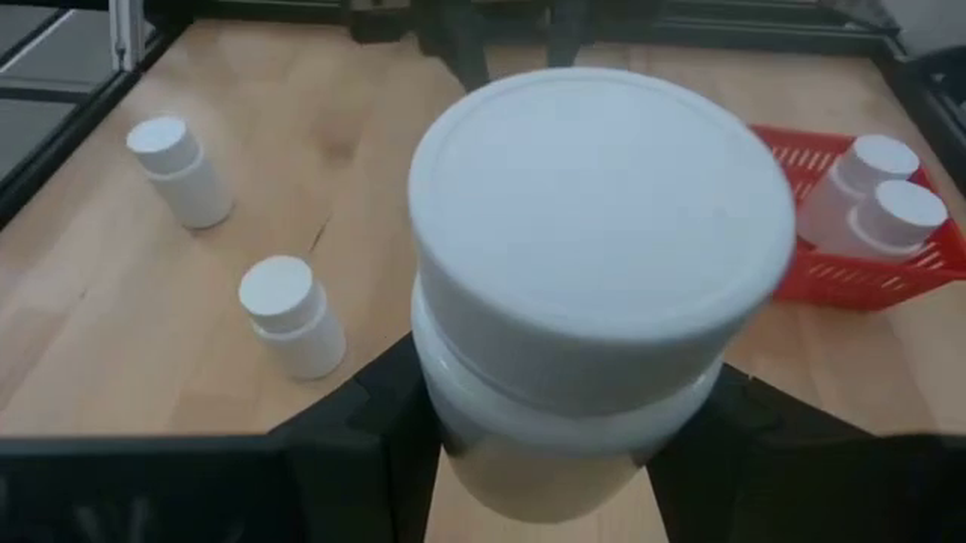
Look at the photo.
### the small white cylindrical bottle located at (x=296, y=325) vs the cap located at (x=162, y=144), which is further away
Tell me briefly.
I think the cap.

